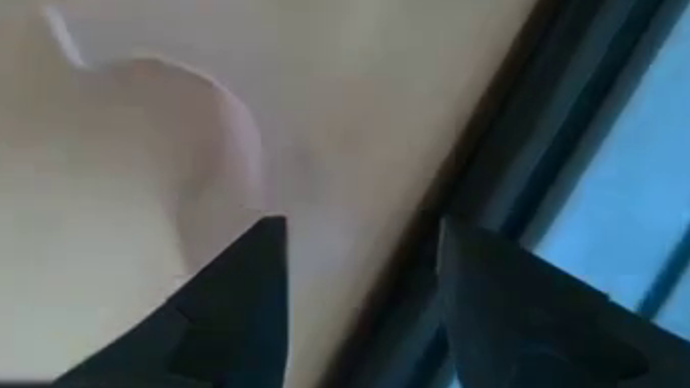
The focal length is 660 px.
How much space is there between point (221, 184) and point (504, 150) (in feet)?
0.21

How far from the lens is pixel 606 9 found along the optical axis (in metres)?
0.14

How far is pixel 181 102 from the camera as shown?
13.1cm

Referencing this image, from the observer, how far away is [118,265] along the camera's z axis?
13.9 cm

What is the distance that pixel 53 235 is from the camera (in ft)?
0.43

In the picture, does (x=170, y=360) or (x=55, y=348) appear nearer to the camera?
(x=170, y=360)

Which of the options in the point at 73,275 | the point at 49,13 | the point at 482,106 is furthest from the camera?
the point at 482,106

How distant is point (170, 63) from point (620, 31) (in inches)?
3.78

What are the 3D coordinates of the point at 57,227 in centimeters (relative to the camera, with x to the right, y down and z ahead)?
(-5.9, 0.7, 13.2)

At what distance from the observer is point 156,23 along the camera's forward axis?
0.12 m

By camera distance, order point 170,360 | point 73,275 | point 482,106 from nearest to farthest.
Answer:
point 170,360, point 73,275, point 482,106

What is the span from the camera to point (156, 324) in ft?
0.23

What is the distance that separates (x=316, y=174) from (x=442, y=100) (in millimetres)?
34

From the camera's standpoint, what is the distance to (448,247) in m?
0.10

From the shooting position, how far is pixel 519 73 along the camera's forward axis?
0.15 metres

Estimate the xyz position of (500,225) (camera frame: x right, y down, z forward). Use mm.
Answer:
(35, 7, 155)

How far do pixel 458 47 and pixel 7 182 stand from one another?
0.10m

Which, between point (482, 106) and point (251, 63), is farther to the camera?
point (482, 106)

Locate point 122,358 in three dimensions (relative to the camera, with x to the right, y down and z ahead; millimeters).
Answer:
(-22, 16, 63)

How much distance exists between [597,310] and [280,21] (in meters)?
0.08

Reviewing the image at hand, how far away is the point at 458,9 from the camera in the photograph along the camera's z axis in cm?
14.6

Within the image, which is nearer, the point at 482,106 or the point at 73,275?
the point at 73,275

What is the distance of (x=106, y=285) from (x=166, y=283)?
1.3 centimetres
